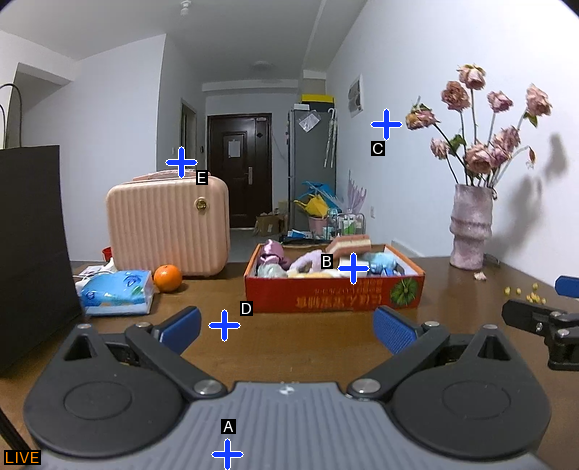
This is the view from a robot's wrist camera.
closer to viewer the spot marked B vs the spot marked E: the spot marked B
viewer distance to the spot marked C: 1.656 m
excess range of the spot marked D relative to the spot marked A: 0.391 m
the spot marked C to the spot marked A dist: 1.953 m
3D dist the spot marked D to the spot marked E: 3.602 m
